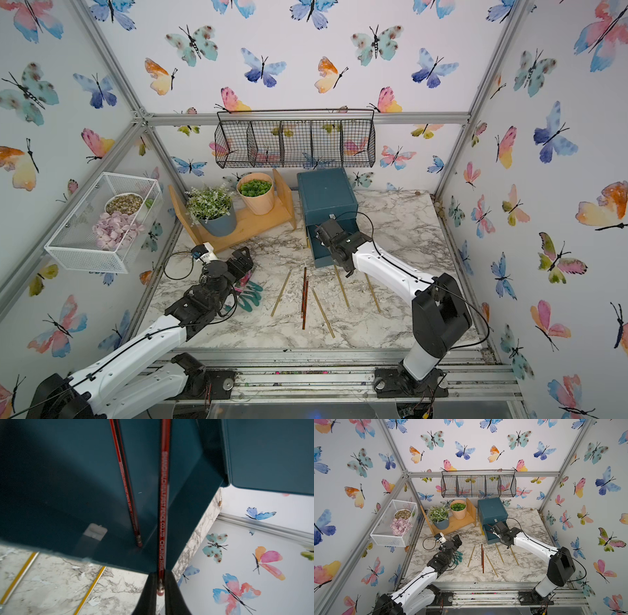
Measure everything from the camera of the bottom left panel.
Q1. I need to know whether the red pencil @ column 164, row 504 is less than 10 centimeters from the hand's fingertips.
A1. yes

